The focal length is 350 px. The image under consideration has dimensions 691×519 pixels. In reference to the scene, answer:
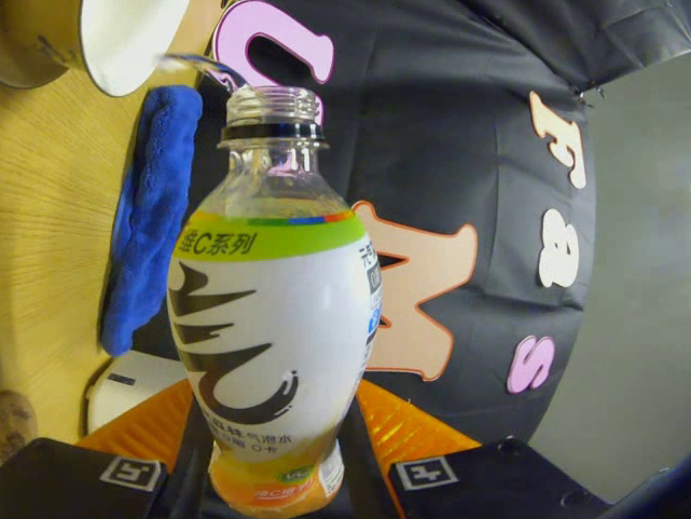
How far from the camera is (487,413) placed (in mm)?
836

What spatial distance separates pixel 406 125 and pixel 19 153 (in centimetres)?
74.2

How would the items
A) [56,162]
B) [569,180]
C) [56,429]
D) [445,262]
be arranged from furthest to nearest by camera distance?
[569,180], [445,262], [56,429], [56,162]

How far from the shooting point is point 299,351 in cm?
7.3

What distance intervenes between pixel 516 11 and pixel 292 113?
114.2cm

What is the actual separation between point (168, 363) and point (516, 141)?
1025 millimetres

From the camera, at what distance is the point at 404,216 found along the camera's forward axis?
709 mm

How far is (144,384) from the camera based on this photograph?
31.0cm

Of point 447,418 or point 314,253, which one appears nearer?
point 314,253

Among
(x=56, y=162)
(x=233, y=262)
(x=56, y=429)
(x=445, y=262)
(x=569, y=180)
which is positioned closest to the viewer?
(x=233, y=262)

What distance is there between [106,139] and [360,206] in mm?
510

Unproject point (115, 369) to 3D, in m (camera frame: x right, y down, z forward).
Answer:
(-0.251, 0.154, 0.314)

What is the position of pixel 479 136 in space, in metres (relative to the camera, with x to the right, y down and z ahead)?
(0.363, -0.345, 0.807)

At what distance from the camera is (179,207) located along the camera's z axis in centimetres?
32.2

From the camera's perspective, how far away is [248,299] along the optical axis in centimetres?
6.8

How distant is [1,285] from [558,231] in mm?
1181

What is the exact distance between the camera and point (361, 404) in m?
0.110

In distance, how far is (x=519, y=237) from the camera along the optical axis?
2.807 feet

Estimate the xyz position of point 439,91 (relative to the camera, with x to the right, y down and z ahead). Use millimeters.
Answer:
(261, -471, 769)

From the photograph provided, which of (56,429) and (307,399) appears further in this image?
(56,429)

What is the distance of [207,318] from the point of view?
7.0cm

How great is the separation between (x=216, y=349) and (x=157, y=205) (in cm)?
29.7

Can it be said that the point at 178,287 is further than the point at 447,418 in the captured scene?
No
